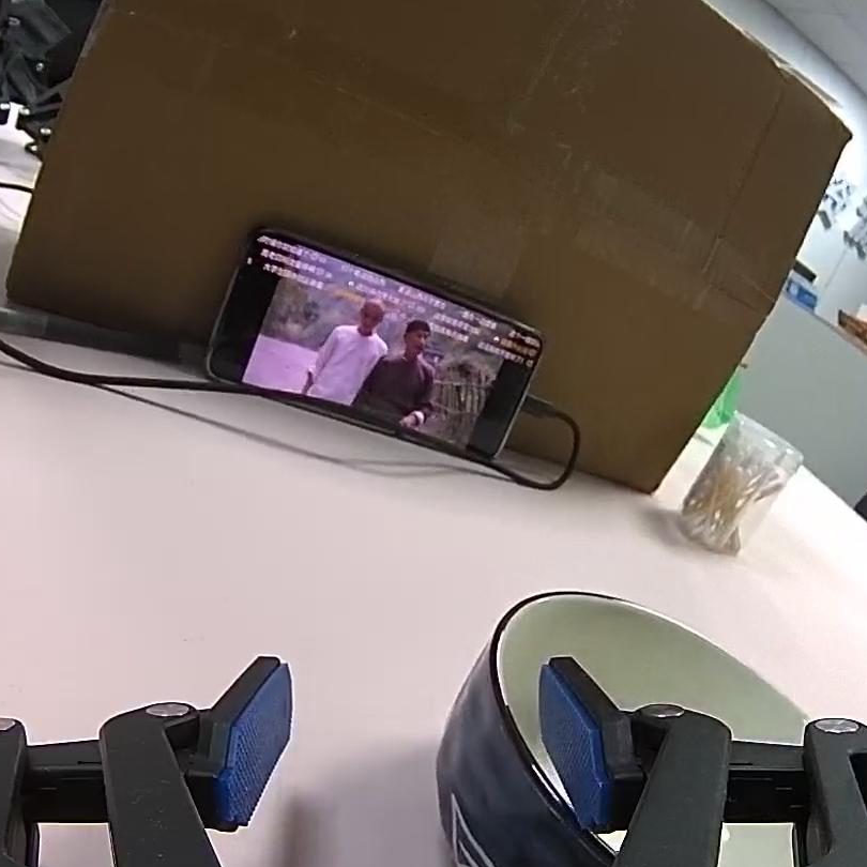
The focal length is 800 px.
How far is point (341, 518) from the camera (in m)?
0.304
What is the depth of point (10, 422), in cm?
25.3
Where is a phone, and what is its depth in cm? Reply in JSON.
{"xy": [314, 323], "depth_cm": 36.8}
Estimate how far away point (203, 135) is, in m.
0.320
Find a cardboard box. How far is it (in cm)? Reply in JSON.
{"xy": [362, 39], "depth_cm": 31.8}
